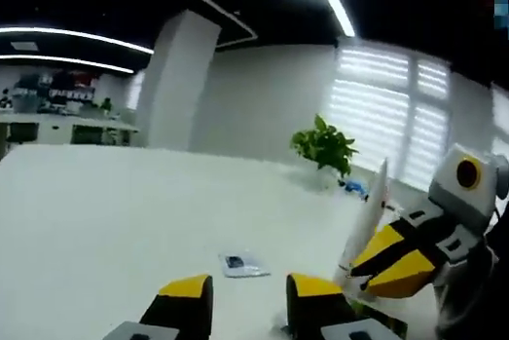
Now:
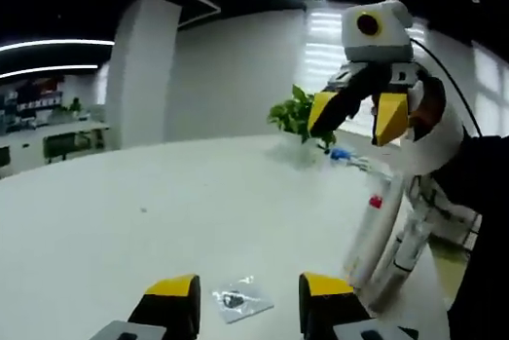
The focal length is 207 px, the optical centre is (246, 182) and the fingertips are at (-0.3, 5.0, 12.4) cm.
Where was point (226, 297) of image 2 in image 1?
[229, 259]
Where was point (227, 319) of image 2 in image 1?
[228, 273]
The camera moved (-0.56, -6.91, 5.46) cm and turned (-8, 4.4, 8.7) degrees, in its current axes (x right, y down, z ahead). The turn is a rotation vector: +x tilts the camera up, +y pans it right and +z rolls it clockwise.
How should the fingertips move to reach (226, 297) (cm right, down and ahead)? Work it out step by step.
Same point in image 1: (229, 259)
Lens distortion: too large to triangulate
Depth by eye: about 22.6 cm
Right of the camera: about -2.4 cm
Down from the camera: about 14.2 cm
Offset = (right, down, depth) - fingertips = (-2.4, 14.2, 22.6) - (-0.3, 5.0, 12.4) = (-2.1, 9.2, 10.2) cm
If I closed now, would that point be between the fingertips? no
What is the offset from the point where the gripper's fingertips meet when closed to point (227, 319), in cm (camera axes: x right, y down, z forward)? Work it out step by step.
Same point in image 1: (228, 273)
Lens distortion: too large to triangulate
Depth by eye: about 19.5 cm
Right of the camera: about -2.1 cm
Down from the camera: about 15.3 cm
Offset = (right, down, depth) - fingertips = (-2.1, 15.3, 19.5) - (-0.3, 5.0, 12.4) = (-1.8, 10.3, 7.1) cm
If I closed now, would that point be between the fingertips? no
